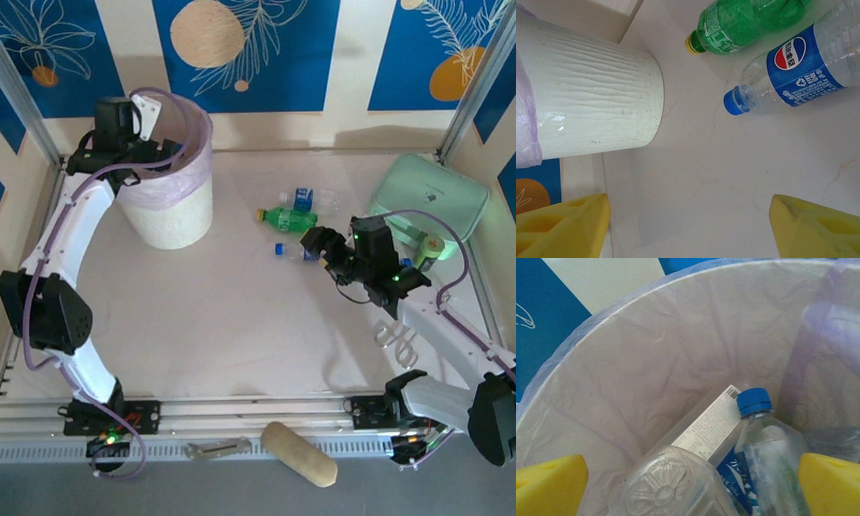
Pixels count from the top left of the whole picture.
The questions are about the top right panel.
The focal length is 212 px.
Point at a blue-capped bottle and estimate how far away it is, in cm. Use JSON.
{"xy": [795, 70], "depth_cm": 16.2}
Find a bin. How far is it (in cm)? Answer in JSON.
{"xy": [596, 102], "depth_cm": 33.3}
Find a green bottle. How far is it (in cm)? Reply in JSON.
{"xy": [747, 24], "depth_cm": 20.6}
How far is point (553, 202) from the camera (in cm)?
66.5
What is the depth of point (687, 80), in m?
0.362
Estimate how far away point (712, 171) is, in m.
0.314
